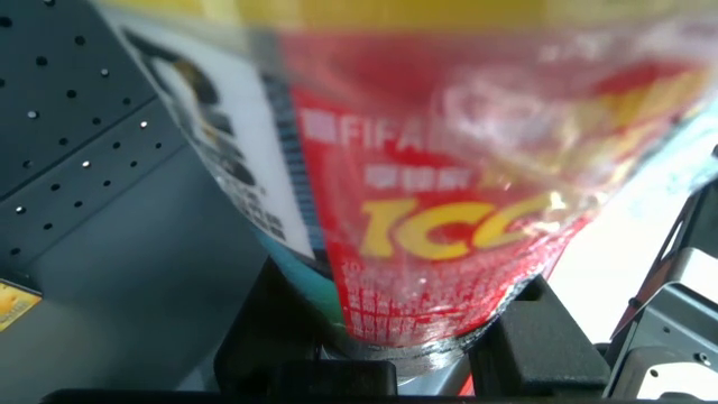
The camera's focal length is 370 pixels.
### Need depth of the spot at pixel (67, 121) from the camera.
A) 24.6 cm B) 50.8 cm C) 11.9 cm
A

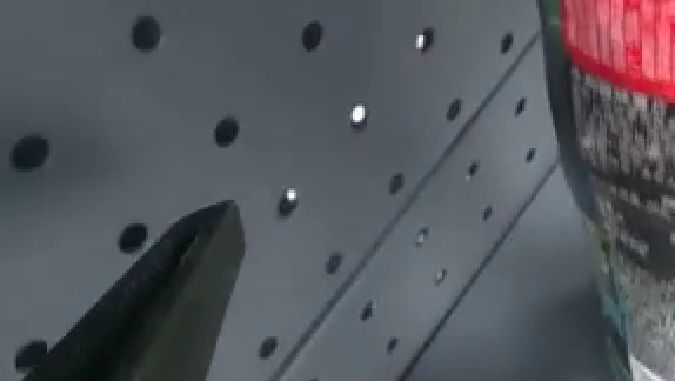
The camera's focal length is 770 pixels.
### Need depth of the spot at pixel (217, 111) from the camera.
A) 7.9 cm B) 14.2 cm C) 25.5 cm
B

